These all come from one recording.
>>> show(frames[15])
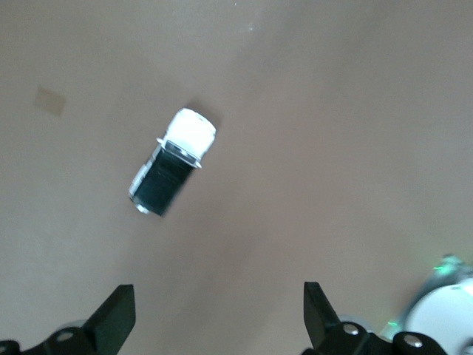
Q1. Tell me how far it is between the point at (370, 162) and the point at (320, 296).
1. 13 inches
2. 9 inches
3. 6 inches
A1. 1

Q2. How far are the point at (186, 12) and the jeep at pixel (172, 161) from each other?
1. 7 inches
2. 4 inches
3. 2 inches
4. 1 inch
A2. 1

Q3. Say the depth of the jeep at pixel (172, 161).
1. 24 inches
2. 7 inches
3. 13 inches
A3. 3

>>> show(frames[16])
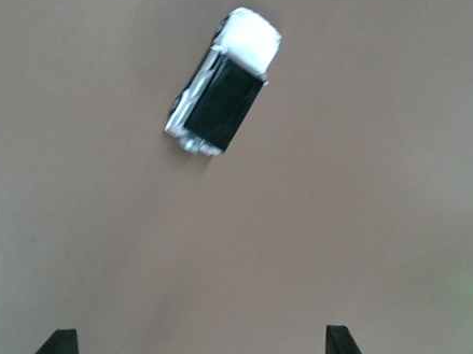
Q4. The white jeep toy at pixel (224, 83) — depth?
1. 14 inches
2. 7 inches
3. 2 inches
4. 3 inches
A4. 1

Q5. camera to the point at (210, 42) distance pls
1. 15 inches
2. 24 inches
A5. 1

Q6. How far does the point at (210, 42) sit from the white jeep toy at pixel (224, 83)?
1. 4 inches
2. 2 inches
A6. 2

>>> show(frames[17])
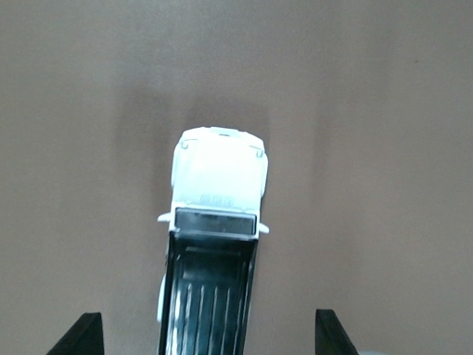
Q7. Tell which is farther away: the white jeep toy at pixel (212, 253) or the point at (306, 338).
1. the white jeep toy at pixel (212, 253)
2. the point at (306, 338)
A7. 2

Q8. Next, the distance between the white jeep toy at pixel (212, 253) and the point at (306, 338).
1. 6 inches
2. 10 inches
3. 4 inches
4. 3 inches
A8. 3

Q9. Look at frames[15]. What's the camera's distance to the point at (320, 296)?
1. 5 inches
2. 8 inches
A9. 1

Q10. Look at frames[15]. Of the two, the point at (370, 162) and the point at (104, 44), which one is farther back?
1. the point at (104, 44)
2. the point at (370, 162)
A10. 2

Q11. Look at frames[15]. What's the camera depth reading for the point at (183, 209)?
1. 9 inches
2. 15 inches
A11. 2

